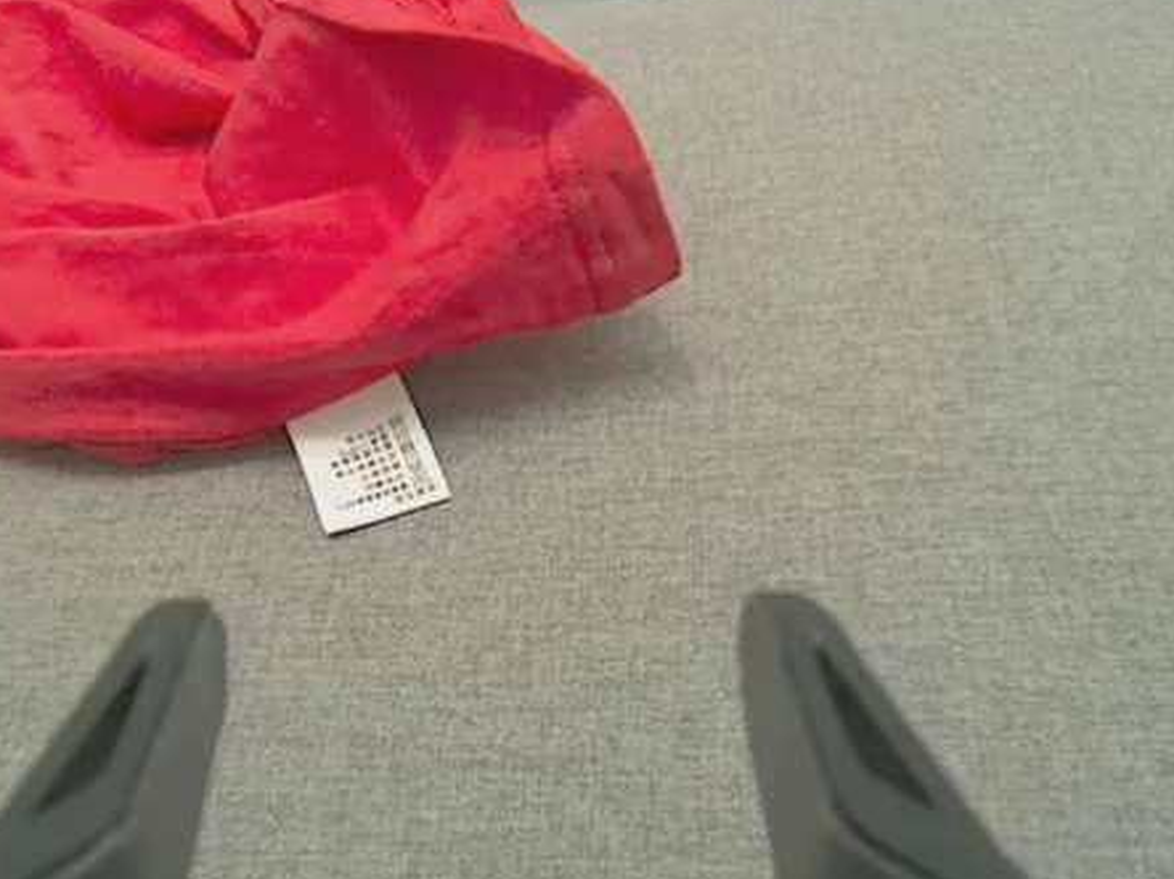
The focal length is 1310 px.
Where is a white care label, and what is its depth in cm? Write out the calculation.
Position in the image: (359, 438)
Endpoints: (307, 483), (425, 434)
Size in the image = √((425 − 307)² + (483 − 434)²) = 128 px
Real size ≈ 2.6 cm
Depth = focal length × real size / size in the image = 1310 × 2.6 / 128 = 26.6 cm
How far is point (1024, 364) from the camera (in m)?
0.26
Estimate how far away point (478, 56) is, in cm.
24.9
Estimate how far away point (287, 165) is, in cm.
29.8
